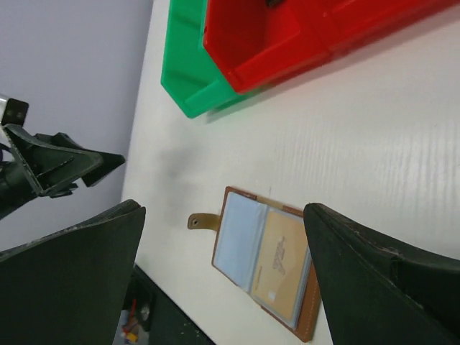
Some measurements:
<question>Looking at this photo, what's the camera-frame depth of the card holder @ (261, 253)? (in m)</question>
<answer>Close to 0.282 m.</answer>
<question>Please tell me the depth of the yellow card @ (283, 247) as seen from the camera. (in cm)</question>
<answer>Its depth is about 26.2 cm.</answer>
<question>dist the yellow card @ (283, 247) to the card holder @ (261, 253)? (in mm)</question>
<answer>Somewhere around 30 mm.</answer>
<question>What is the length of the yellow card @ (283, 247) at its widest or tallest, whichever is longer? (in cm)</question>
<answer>It's about 8.7 cm long.</answer>
